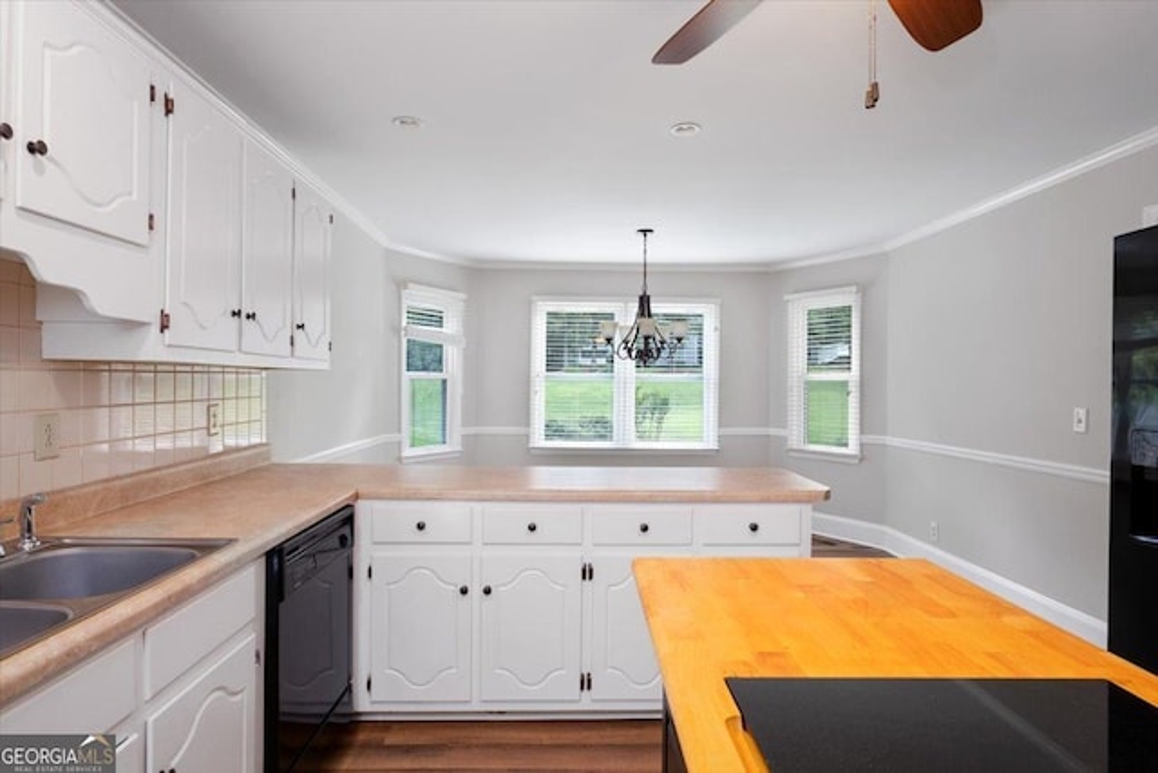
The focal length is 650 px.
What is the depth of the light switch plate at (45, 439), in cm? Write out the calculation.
Edges: (47, 412), (47, 460)
Physical size: about 13.1 cm
Size in the image = 460 - 412 = 48 px
Distance from the camera = focal length * physical size / size in the image = 650 * 13.1 / 48 = 177.4 cm
